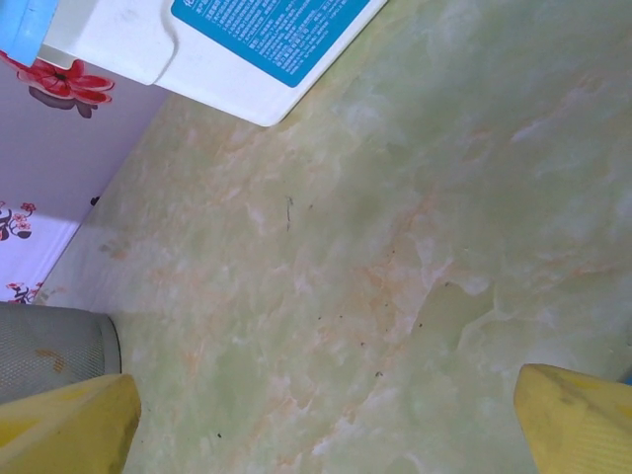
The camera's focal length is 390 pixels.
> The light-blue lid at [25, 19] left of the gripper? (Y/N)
Y
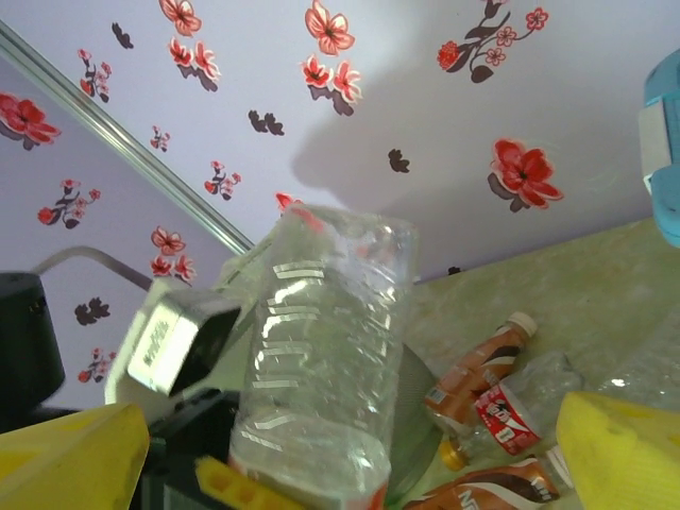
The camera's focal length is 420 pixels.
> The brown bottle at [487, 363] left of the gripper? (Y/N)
N
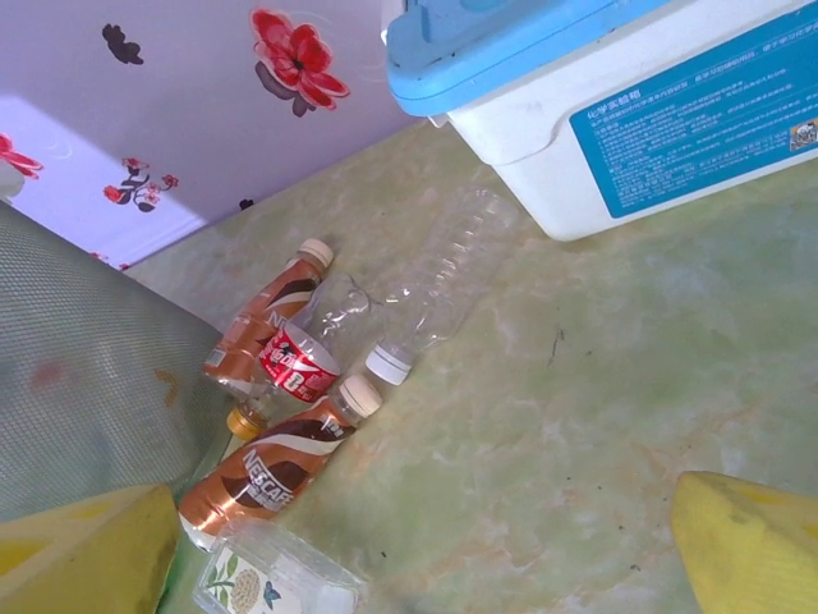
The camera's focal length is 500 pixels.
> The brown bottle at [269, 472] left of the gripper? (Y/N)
Y
